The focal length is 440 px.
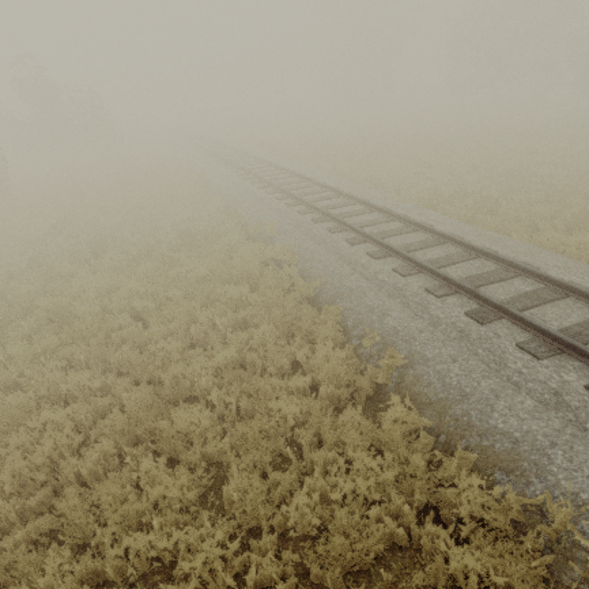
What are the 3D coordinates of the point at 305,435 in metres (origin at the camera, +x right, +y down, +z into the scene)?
(0.16, 2.00, 5.91)

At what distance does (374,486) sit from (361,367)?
2778mm

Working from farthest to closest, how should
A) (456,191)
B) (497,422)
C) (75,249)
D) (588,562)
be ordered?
(456,191), (75,249), (497,422), (588,562)

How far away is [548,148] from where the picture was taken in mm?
22325

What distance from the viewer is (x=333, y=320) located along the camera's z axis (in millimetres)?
8561

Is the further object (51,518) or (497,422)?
(497,422)

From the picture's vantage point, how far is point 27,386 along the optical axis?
7.72 m

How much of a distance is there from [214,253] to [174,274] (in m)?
1.60

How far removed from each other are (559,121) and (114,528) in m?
34.2

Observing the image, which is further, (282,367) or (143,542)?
(282,367)

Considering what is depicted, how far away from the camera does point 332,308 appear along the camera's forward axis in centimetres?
866

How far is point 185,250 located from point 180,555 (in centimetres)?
999

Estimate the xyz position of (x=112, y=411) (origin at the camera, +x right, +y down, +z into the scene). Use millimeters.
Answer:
(-2984, 1964, 7196)

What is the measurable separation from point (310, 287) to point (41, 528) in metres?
6.46

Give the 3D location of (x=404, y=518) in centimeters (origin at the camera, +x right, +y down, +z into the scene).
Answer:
(121, 247, 444)

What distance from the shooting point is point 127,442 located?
6.32 meters

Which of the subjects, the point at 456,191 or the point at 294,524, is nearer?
the point at 294,524

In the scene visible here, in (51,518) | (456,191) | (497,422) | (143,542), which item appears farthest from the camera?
(456,191)

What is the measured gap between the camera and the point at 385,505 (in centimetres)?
456

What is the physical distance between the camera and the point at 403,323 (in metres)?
7.81

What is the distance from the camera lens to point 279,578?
4.25 meters

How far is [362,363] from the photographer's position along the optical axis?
7280 millimetres
